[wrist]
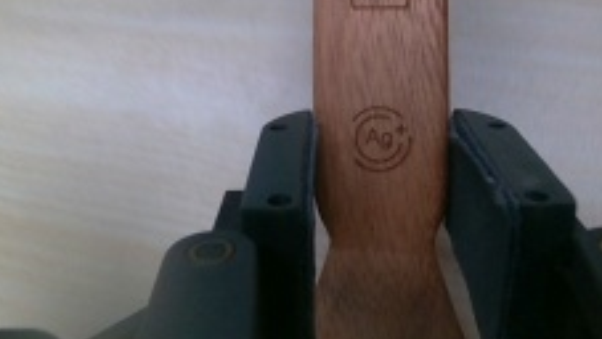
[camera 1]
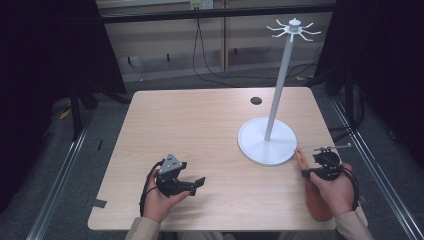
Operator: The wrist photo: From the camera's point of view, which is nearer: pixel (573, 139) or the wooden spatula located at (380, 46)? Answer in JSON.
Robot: {"result": "wooden spatula located at (380, 46)"}
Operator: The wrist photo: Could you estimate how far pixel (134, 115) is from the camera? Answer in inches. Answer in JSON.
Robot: {"result_in": 5.5}
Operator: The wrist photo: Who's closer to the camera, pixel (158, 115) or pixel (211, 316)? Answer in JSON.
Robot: {"result": "pixel (211, 316)"}
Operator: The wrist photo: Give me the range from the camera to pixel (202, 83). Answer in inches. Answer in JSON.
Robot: {"result_in": 5.4}
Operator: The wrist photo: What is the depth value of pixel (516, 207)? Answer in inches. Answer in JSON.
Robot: {"result_in": 2.7}
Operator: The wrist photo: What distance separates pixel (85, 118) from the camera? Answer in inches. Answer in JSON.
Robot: {"result_in": 5.5}
